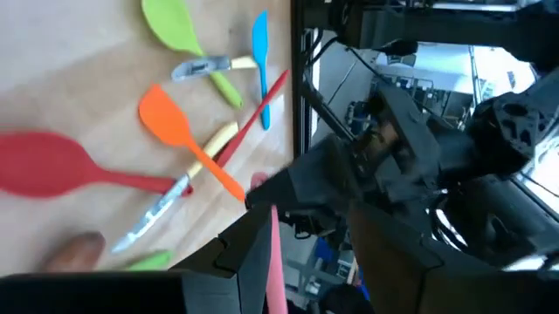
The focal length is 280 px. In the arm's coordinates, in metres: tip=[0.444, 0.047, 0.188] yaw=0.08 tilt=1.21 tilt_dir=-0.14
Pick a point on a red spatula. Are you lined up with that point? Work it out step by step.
Red spatula: at (47, 165)
Where the gripper would land if it went straight down: (16, 137)
Error right in the image ~ 0.007 m
Error up in the image ~ -0.024 m
Image right, in the arm's axes = (cos(yaw), sin(yaw)) = (cos(0.08), sin(0.08)) = (0.997, 0.080)
Image up, in the arm's axes = (-sin(yaw), cos(yaw)) = (-0.080, 0.997)
Move = error right * image right + error up * image up = 0.007 * (0.997, 0.080) + (-0.024) * (-0.080, 0.997) = (0.009, -0.023) m
Goal = tip + move = (0.444, 0.047) + (0.009, -0.023) = (0.453, 0.024) m
Distance to move = sqrt(0.009**2 + (-0.023)**2) = 0.025 m
Lined up (within 0.02 m)? 0.025 >= 0.02, so no
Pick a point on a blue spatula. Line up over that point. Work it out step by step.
Blue spatula: at (260, 24)
Where the gripper would land if it went straight down: (16, 137)
Error right in the image ~ 0.277 m
Error up in the image ~ 0.033 m
Image right, in the arm's axes = (cos(yaw), sin(yaw)) = (cos(0.08), sin(0.08)) = (0.997, 0.080)
Image up, in the arm's axes = (-sin(yaw), cos(yaw)) = (-0.080, 0.997)
Move = error right * image right + error up * image up = 0.277 * (0.997, 0.080) + 0.033 * (-0.080, 0.997) = (0.274, 0.055) m
Goal = tip + move = (0.444, 0.047) + (0.274, 0.055) = (0.718, 0.102) m
Distance to move = sqrt(0.274**2 + 0.055**2) = 0.279 m
Already lined up (within 0.02 m)? 0.279 >= 0.02, so no
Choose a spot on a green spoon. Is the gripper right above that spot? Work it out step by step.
Green spoon: at (166, 12)
Where the gripper would land if it went straight down: (16, 137)
Error right in the image ~ 0.135 m
Error up in the image ~ 0.056 m
Image right, in the arm's axes = (cos(yaw), sin(yaw)) = (cos(0.08), sin(0.08)) = (0.997, 0.080)
Image up, in the arm's axes = (-sin(yaw), cos(yaw)) = (-0.080, 0.997)
Move = error right * image right + error up * image up = 0.135 * (0.997, 0.080) + 0.056 * (-0.080, 0.997) = (0.130, 0.067) m
Goal = tip + move = (0.444, 0.047) + (0.130, 0.067) = (0.574, 0.114) m
Distance to move = sqrt(0.130**2 + 0.067**2) = 0.146 m
Lined up (within 0.02 m)? 0.146 >= 0.02, so no
